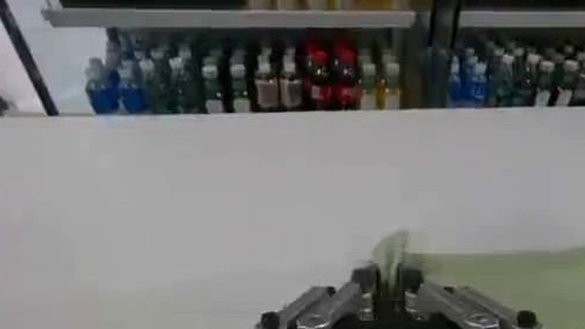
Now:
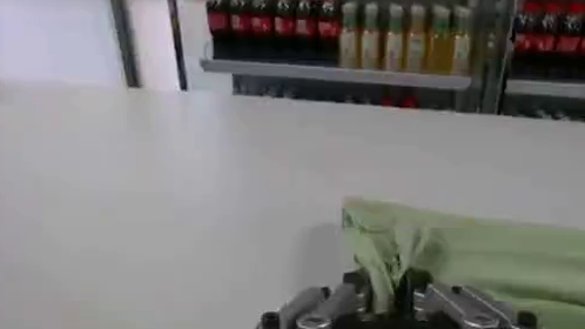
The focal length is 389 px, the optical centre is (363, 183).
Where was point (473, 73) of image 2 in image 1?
[419, 4]
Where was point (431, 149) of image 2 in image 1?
[434, 227]
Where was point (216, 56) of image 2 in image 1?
[66, 4]
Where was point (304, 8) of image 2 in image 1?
out of view
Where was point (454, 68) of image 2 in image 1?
[394, 1]
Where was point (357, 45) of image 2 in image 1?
out of view
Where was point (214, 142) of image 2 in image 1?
[7, 299]
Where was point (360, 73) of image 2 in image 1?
[275, 15]
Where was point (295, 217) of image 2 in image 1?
out of view
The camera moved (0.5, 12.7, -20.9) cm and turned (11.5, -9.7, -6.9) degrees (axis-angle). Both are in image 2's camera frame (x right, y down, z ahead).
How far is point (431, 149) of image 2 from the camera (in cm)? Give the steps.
Same point in image 1: (434, 227)
Lens distortion: small
Corrected for the turn = (434, 227) rotated by (-11.5, 9.7, 6.9) degrees = (499, 327)
Parallax in y = 327 - 149 = 178 px
Pixels from centre = 327 - 183 = 144 px
Depth = (focal length * move down - pixels from centre * move ahead) / parallax = (389 * 12.7 - 144 * (-20.9)) / 178 = (4940.3 - (-3009.6)) / 178 = 7949.9 / 178 = 44.7 cm
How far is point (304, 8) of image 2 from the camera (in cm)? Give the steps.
Same point in image 1: out of view, so can't triangulate
Depth by eye: about 121.4 cm
